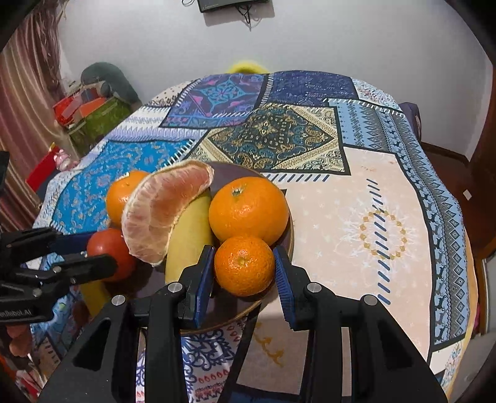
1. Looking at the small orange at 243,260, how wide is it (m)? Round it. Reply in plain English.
The real-world width of the small orange at 243,260 is close to 0.03m.
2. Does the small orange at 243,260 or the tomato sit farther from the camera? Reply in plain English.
Of the two, the small orange at 243,260 and the tomato, the farther is the tomato.
